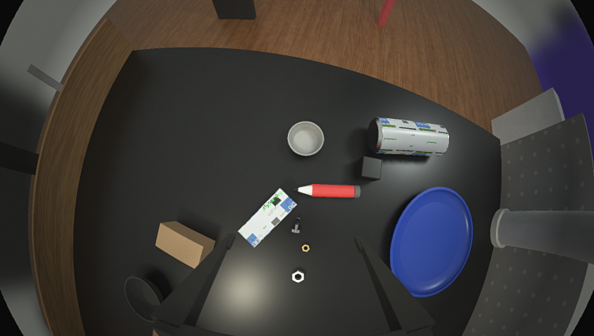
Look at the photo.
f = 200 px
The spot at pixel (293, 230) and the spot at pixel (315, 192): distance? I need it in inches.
2.4 in.
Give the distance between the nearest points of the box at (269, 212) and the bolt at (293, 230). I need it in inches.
0.5 in.
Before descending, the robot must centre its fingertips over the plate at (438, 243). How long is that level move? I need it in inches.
9.6 in.
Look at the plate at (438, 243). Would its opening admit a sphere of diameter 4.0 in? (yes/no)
Yes.
